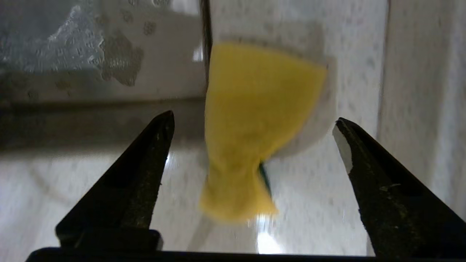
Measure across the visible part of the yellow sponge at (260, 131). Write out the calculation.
Actual size ≈ 9.6 cm
Opposite edges: (251, 219), (270, 48)
Size in pixels = √((270 - 251)² + (219 - 48)²) = 172 px
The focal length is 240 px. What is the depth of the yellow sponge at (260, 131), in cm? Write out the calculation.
Depth = focal length · actual size / size in pixels = 240 · 9.6 / 172 = 13.4 cm
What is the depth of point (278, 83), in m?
0.12
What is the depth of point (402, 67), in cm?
12.1
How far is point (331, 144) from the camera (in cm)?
13.9
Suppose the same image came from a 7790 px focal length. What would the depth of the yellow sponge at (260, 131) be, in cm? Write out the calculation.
Depth = focal length · actual size / size in pixels = 7790 · 9.6 / 172 = 434.8 cm
